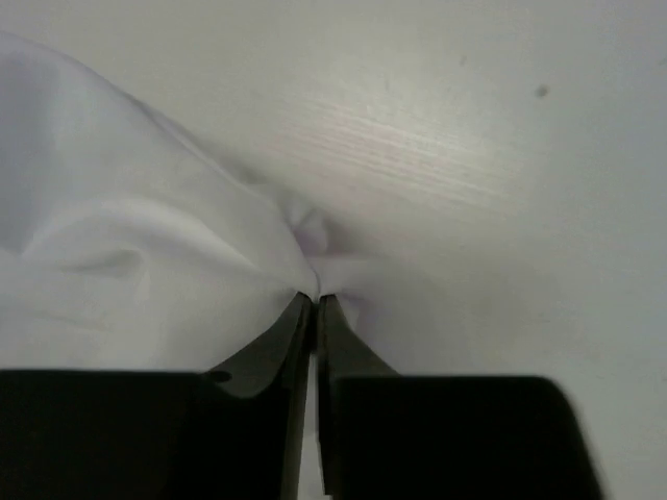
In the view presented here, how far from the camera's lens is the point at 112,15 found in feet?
0.953

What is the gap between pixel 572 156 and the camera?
0.845 ft

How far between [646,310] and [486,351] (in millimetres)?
106

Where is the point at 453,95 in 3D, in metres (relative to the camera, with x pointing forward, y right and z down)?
(0.263, 0.078, -0.104)

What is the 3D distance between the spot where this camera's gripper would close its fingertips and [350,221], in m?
0.147

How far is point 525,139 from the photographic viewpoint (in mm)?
260

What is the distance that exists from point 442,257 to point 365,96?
12.1cm

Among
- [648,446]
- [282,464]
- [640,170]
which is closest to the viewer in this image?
[282,464]

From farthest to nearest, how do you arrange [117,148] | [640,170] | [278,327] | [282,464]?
1. [640,170]
2. [117,148]
3. [278,327]
4. [282,464]

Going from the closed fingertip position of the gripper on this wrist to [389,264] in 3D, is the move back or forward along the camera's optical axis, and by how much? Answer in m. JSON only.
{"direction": "forward", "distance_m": 0.141}

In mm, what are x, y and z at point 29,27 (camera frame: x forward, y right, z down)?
(303, -228, -171)

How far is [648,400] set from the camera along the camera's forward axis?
0.278m

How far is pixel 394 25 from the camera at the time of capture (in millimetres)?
261

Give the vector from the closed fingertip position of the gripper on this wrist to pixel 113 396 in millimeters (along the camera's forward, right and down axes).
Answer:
(-117, -12, -5)

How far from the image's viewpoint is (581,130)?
0.834ft

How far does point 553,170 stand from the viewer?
26.1 centimetres

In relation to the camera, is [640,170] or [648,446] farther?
[648,446]

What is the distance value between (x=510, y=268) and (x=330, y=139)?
15.1 centimetres

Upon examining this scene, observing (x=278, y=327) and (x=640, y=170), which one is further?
(x=640, y=170)

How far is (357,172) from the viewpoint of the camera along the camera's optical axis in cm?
28.2

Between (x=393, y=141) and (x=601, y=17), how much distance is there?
14.1cm

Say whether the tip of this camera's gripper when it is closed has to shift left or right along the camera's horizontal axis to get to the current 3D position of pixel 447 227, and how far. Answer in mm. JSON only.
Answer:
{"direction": "right", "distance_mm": 84}

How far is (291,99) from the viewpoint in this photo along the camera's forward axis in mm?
280

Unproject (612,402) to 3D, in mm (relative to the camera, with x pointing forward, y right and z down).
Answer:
(282, 195, 102)

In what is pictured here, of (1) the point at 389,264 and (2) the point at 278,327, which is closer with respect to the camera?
(2) the point at 278,327

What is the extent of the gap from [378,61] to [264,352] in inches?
9.26

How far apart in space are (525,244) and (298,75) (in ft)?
0.627
